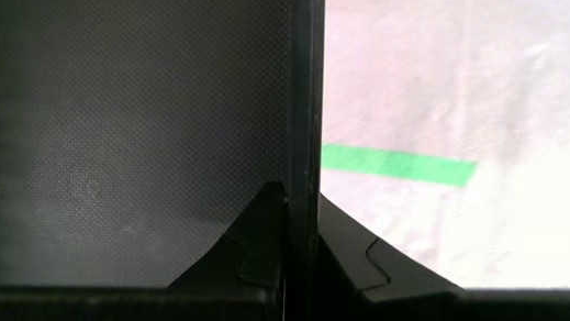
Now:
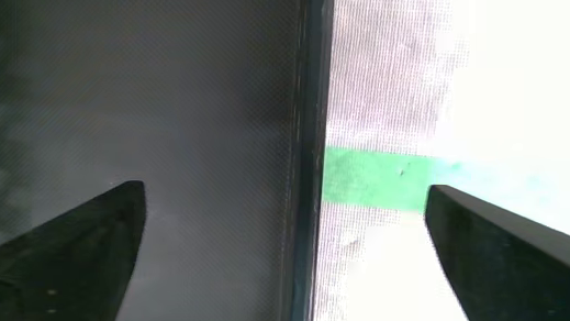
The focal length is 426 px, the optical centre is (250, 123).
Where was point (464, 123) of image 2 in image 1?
[329, 128]
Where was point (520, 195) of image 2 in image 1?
[353, 159]
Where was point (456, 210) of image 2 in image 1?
on the gripper
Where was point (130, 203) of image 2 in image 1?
on the gripper
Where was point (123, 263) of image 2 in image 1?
on the gripper
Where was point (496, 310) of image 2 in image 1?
on the gripper
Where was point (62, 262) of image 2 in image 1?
on the gripper
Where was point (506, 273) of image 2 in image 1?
on the gripper
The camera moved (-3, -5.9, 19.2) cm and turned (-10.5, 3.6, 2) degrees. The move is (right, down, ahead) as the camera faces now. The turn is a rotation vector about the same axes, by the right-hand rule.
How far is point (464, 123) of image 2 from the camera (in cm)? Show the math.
Same point in image 1: (329, 128)
Lens distortion: small
With the camera's turn undone = (329, 128) rotated by (10.5, -3.6, -2) degrees = (301, 47)
Disparity in x = 301 - 464 = -163 px
Pixels from centre = 301 - 250 = 51 px
Depth = (focal length * move right - pixels from centre * move ahead) / disparity = (426 * (-3) - 51 * 19.2) / (-163) = (-1278 - 979.2) / (-163) = -2257.2 / (-163) = 13.8 cm
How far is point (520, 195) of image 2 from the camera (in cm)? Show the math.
Same point in image 1: (353, 159)
Lens distortion: small
With the camera's turn undone = (353, 159) rotated by (10.5, -3.6, -2) degrees = (325, 78)
Disparity in x = 325 - 520 = -195 px
Pixels from centre = 325 - 250 = 75 px
Depth = (focal length * move right - pixels from centre * move ahead) / disparity = (426 * (-3) - 75 * 19.2) / (-195) = (-1278 - 1440) / (-195) = -2718 / (-195) = 13.9 cm
